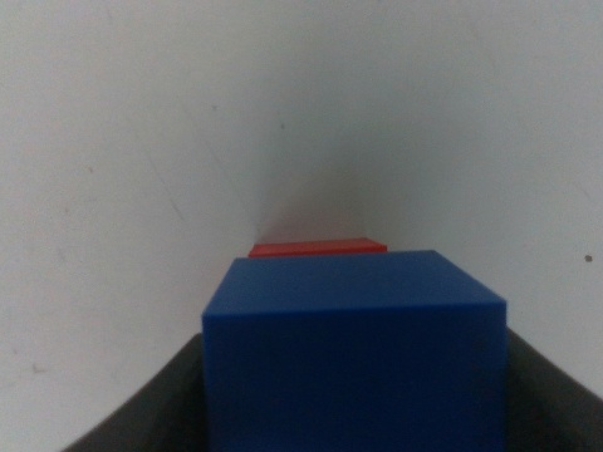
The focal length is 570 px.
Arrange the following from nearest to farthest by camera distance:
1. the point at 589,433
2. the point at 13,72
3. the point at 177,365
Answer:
1. the point at 589,433
2. the point at 177,365
3. the point at 13,72

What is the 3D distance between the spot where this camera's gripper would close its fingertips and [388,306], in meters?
0.025

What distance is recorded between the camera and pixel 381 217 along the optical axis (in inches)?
9.38

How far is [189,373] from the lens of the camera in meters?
0.097

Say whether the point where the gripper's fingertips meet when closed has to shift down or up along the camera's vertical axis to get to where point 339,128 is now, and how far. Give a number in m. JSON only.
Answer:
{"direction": "up", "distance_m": 0.070}

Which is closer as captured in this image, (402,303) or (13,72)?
(402,303)

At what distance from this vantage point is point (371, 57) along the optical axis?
23.6cm

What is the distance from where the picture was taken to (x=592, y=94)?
23.7 cm

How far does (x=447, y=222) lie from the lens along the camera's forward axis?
0.238m

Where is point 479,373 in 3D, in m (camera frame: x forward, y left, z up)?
(0.099, -0.032, -0.026)

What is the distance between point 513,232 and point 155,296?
6.00 inches

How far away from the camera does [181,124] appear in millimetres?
235

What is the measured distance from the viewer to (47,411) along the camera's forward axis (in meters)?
0.239

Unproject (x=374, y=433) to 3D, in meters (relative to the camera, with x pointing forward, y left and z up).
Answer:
(0.100, -0.013, -0.037)

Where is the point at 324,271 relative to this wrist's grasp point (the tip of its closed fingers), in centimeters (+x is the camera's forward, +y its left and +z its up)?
(2.1, 0.6, 1.8)

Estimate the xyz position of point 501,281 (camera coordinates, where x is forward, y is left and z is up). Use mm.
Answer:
(239, -86, -24)

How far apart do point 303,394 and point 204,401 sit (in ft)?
0.056

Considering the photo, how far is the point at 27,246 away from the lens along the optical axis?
0.236 metres

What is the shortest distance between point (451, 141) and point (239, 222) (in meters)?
0.096

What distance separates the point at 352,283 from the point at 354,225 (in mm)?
116

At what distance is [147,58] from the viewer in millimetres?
233

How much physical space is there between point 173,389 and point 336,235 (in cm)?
15.2

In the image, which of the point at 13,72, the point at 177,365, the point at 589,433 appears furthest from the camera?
the point at 13,72

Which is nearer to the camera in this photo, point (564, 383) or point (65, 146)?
point (564, 383)

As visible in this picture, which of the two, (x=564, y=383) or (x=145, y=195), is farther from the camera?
(x=145, y=195)

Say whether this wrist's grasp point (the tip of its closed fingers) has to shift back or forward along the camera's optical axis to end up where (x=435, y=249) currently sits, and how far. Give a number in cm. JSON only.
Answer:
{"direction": "forward", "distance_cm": 12.1}

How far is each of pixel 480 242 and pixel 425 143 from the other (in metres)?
0.049
